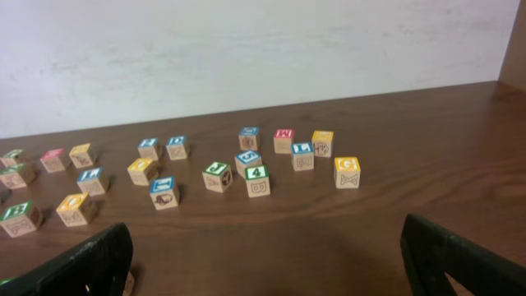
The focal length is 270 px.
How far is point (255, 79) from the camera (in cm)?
59.2
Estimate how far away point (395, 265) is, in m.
0.255
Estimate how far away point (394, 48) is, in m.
0.574
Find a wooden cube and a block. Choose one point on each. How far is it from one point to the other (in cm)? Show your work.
Wooden cube: at (218, 172), depth ≈ 37.0 cm
Block: at (348, 169), depth ≈ 34.3 cm
Offset across the image ≈ 17.1 cm
Depth offset = 37.0 - 34.3 = 2.7 cm
Distance = √(offset across the image² + depth offset²) = √(17.1² + 2.7²) = 17.3 cm
